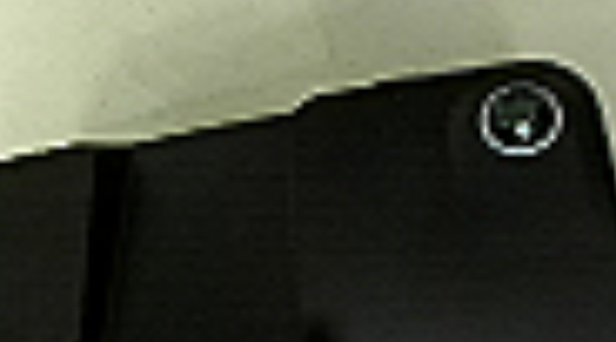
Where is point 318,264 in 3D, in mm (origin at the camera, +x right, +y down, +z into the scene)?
(7, 69, 439)

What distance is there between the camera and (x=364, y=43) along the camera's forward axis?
80.6cm

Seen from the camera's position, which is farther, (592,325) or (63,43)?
(63,43)

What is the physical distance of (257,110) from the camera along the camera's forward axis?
825 millimetres

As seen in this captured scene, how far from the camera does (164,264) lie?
525 millimetres

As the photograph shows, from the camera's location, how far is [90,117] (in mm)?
899

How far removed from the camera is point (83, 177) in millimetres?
546

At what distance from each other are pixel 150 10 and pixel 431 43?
0.422 meters

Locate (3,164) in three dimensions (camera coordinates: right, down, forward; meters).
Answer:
(-0.300, -0.007, 0.584)

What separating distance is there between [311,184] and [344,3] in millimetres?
436

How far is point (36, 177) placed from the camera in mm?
564

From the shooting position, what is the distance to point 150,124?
2.845 ft

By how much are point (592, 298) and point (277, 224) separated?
235mm

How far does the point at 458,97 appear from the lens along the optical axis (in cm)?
45.6

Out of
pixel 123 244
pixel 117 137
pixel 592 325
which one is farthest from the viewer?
pixel 117 137

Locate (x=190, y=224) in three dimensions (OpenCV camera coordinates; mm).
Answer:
(-105, 48, 534)

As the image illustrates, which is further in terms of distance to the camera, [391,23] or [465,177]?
[391,23]

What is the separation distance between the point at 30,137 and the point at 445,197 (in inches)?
28.41

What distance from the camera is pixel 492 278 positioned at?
16.25 inches

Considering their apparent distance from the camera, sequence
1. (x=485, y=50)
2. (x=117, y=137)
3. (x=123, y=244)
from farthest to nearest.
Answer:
(x=117, y=137) → (x=485, y=50) → (x=123, y=244)

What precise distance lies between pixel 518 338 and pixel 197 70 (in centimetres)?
60.8

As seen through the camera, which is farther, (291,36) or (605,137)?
(291,36)

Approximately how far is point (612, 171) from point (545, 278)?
8.6 centimetres
